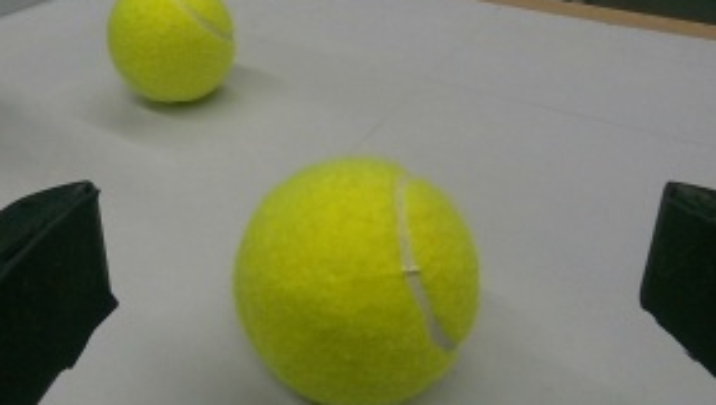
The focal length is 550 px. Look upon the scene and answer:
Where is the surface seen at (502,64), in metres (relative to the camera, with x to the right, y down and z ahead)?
(0.088, -0.085, 0.340)

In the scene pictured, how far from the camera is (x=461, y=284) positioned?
0.13 meters

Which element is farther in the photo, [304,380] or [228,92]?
[228,92]

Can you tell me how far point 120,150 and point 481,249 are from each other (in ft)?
0.57

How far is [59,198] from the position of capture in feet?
0.26

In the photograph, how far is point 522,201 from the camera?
9.24 inches

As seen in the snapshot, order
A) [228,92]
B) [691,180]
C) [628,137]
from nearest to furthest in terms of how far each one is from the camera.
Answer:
[691,180] → [628,137] → [228,92]

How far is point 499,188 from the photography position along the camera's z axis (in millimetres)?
241

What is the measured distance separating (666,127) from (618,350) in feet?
0.51

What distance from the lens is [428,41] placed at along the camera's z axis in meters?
0.37

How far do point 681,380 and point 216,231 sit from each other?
16.4cm

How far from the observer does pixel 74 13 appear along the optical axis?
0.40m

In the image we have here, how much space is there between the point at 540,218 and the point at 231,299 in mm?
125

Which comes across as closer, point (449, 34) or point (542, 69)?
point (542, 69)

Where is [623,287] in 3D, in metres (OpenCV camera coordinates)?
(0.093, 0.030, 0.198)

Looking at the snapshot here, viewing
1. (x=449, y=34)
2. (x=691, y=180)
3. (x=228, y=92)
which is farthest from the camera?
(x=449, y=34)

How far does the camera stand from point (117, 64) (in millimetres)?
269

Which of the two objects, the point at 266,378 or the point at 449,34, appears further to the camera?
the point at 449,34

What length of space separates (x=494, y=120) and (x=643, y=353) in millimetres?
143

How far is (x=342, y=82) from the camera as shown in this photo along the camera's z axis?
0.32 m

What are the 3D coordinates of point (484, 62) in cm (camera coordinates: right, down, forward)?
(7.8, -8.7, 34.2)

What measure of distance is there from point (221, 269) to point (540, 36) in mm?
281

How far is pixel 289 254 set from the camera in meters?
0.12
